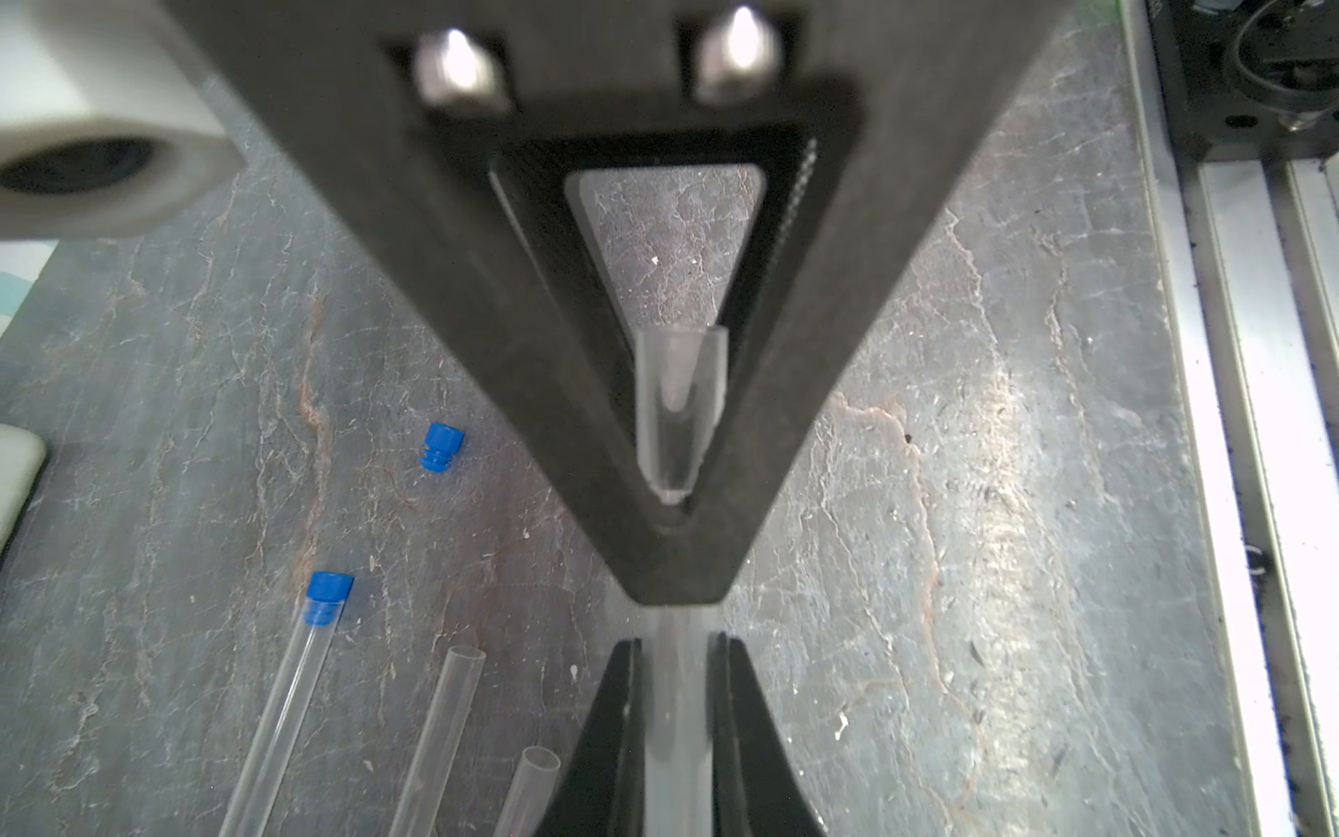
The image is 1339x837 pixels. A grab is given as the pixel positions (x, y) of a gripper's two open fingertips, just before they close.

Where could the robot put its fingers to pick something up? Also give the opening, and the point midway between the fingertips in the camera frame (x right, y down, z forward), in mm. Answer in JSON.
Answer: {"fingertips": [[298, 592], [358, 631]], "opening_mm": 40, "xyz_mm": [-161, 89, 215]}

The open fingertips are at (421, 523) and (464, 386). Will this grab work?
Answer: Yes

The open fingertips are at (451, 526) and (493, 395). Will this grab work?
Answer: No

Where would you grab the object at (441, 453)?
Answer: [[421, 446], [480, 460]]

